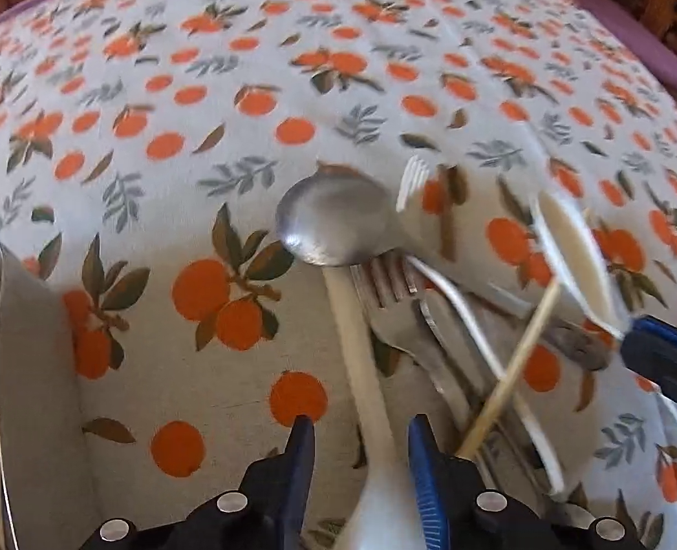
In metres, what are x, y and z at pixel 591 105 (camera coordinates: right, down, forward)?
(0.204, -0.150, 0.260)

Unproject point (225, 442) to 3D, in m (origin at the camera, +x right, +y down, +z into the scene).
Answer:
(-0.041, 0.059, 0.130)

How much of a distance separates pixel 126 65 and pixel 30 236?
150 millimetres

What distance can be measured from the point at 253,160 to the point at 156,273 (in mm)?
73

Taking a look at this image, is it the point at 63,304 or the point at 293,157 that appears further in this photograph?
the point at 293,157

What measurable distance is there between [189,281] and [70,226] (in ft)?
0.26

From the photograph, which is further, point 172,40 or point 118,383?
point 172,40

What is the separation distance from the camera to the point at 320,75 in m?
0.23

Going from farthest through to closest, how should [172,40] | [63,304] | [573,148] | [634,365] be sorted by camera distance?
[172,40]
[573,148]
[63,304]
[634,365]

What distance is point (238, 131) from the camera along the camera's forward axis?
20.1 cm

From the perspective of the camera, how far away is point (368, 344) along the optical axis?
150 mm

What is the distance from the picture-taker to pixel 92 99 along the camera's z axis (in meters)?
0.22

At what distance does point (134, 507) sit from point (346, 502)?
0.08m

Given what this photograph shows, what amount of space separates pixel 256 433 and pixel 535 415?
0.11 m

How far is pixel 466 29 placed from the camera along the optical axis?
11.35 inches

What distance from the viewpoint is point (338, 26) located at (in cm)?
26.6

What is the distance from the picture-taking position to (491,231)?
0.18 m

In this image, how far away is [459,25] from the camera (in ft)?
0.95

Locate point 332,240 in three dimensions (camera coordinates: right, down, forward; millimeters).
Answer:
(-2, -13, 152)

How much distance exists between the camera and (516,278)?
0.17 m

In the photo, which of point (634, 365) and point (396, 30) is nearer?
point (634, 365)

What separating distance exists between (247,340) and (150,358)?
0.04 metres

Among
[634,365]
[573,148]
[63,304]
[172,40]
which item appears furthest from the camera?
[172,40]
